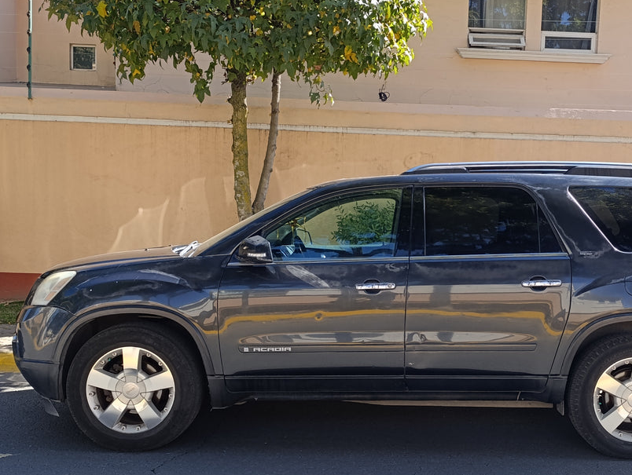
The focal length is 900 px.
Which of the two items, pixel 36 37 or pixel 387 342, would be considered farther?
pixel 36 37

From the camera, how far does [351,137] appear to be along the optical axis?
10303 millimetres

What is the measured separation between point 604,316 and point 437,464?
139cm

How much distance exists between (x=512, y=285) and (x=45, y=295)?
2.98 metres

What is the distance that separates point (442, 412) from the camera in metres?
6.65

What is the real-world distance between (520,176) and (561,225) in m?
0.44

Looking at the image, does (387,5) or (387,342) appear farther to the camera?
(387,5)

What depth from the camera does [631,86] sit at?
13140mm

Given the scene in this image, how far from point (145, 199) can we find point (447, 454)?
5959mm

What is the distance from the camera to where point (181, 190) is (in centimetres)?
1055

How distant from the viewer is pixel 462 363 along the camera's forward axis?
5.52 metres

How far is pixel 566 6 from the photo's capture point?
1333 cm

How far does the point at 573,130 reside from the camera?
1003cm

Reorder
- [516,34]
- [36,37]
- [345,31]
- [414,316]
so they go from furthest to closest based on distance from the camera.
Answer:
[36,37] → [516,34] → [345,31] → [414,316]

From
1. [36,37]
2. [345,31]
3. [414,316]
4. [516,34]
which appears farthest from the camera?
[36,37]

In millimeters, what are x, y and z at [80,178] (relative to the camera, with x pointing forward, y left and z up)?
(10626, 2680, 670)

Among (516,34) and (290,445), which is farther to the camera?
(516,34)

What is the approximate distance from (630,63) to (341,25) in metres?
6.56

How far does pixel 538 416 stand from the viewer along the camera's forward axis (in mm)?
6496

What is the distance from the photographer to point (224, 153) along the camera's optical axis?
34.3ft

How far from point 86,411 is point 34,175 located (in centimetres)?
557

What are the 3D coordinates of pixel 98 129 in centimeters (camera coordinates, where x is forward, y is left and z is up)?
(1057, 246, 123)

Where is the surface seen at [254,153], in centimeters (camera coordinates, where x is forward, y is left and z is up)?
(1045, 70, 96)
